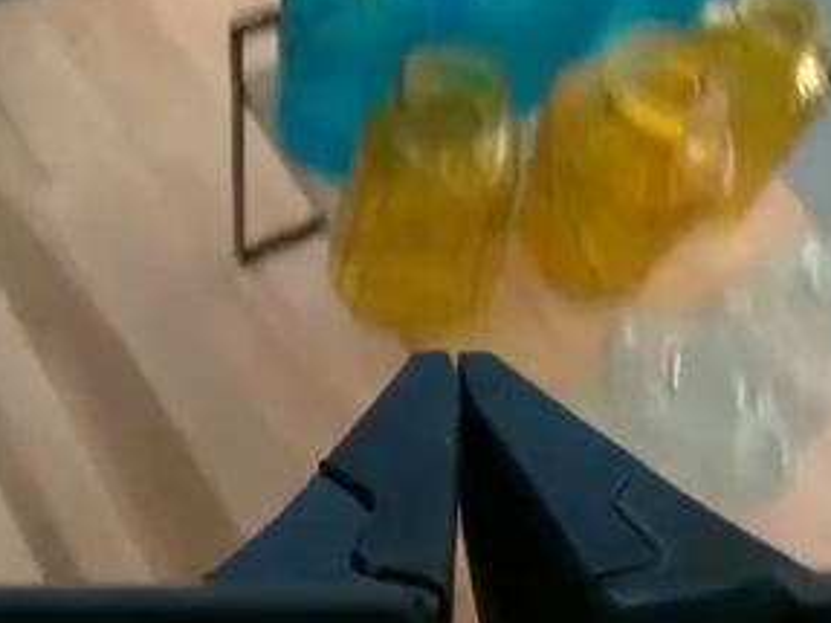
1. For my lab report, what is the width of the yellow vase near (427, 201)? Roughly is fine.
2 inches
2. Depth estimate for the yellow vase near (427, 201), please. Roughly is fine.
12 inches
